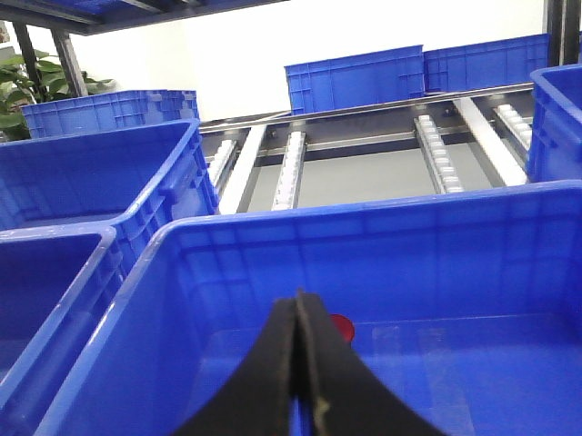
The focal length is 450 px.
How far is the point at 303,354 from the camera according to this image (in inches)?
3.55

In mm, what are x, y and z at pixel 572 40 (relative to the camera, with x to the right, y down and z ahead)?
(1021, -601, 1619)

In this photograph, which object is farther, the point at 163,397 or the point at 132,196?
the point at 132,196

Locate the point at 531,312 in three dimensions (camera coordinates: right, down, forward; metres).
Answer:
(0.265, 0.115, 0.492)

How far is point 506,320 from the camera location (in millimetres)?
494

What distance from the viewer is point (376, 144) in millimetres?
1081

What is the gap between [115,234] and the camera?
0.478 m

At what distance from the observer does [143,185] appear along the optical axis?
83.3cm

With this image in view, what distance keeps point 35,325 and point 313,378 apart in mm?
611

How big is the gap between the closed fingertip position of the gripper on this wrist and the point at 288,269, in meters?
0.375

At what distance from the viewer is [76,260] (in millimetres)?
512

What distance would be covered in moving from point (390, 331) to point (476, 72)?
4.875ft

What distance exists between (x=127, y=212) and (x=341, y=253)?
0.251 m

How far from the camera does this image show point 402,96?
4.686ft

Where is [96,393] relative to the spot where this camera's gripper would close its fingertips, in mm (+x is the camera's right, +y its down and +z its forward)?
(-142, 103, 211)

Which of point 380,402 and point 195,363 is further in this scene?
point 195,363

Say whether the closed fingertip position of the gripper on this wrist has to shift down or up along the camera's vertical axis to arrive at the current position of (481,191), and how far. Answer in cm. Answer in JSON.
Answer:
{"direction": "up", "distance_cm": 4.8}

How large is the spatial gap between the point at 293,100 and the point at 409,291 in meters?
1.082

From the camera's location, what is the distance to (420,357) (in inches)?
18.66

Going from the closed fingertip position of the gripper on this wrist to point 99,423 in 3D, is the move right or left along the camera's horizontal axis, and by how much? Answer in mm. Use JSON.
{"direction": "left", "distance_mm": 139}

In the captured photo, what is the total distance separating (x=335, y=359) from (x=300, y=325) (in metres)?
0.015

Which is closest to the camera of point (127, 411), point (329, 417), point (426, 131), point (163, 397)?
point (329, 417)

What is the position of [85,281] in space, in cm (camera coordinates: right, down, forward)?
(-18.8, 6.8, 41.7)

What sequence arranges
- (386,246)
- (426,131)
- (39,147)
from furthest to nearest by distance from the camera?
(426,131) → (39,147) → (386,246)

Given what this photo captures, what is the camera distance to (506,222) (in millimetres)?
436

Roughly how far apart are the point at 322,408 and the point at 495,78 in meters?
1.880
